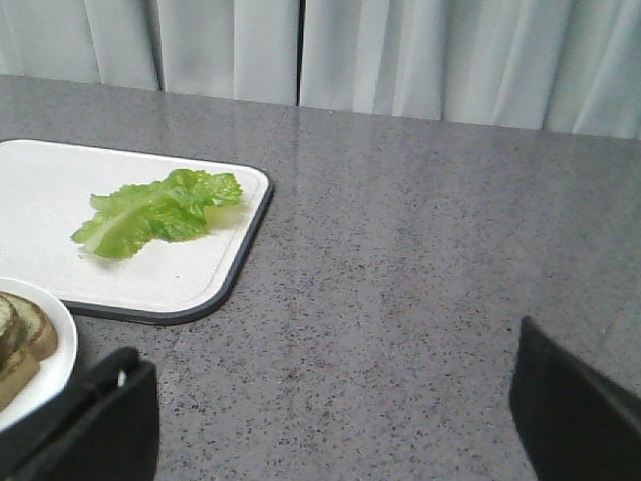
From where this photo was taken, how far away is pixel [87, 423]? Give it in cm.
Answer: 8.8 cm
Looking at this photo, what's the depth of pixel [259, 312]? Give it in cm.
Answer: 40.7 cm
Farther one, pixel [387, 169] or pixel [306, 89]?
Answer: pixel [306, 89]
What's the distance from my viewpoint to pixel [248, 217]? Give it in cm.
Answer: 50.4 cm
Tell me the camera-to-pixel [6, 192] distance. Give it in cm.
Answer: 51.7 cm
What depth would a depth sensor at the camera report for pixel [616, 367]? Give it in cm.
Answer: 38.4 cm
